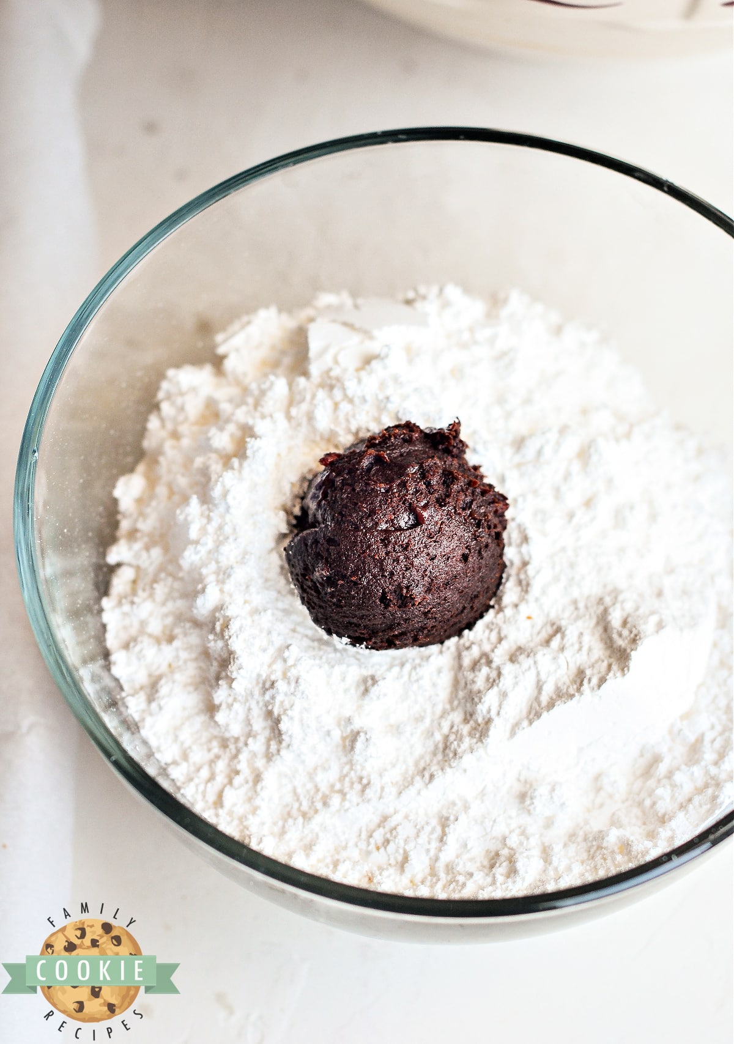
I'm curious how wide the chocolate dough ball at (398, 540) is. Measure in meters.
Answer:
around 0.041m
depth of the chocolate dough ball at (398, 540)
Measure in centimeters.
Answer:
around 20.8cm
